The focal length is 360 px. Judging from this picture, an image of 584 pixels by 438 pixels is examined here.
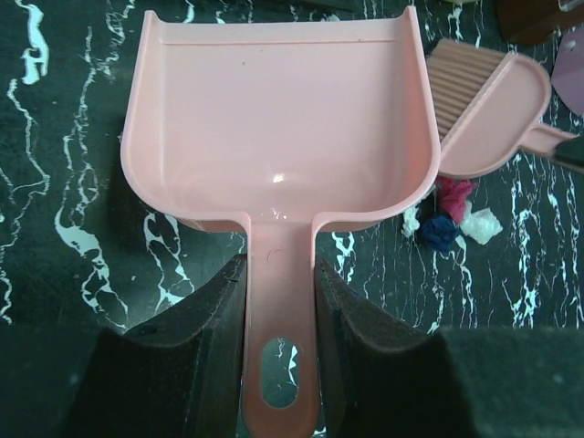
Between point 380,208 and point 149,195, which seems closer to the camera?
point 149,195

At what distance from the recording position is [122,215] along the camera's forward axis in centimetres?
25.0

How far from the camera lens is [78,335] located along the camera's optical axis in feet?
0.12

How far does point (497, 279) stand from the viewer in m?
0.45

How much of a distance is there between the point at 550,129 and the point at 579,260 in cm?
40.3

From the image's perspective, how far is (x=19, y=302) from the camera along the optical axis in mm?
220

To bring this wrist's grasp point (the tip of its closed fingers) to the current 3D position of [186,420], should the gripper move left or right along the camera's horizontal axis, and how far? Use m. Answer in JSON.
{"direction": "left", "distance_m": 0.018}

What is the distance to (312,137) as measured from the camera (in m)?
0.18

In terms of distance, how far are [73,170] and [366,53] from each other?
199 mm

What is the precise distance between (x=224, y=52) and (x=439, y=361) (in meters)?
0.19

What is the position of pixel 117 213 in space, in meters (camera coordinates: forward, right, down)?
(0.249, -0.117, -0.006)

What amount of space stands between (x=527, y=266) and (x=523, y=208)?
0.264 feet

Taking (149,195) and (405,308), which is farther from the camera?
(405,308)

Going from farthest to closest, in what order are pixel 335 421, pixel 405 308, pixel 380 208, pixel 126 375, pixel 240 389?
pixel 405 308
pixel 380 208
pixel 240 389
pixel 335 421
pixel 126 375

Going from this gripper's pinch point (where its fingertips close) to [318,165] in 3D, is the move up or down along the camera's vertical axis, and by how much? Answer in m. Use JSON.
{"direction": "up", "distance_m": 0.046}

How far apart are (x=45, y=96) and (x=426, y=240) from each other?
36.2cm

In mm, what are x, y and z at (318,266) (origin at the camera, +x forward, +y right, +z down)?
(128, 12, 16)

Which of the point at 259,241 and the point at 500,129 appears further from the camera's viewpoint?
the point at 500,129

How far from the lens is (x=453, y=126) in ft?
1.01

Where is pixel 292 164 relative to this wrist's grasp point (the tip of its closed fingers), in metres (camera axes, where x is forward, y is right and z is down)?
(0.028, 0.005, -0.046)

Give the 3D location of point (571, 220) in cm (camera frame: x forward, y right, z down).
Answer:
(54.6, 44.3, -0.2)

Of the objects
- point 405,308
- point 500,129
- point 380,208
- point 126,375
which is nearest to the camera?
point 126,375

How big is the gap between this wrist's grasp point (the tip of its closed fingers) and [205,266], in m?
0.14

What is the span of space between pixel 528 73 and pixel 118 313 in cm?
37.2

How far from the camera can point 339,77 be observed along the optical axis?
0.19 m

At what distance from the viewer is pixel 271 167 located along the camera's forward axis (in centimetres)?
17.7

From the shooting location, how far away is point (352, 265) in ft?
1.13
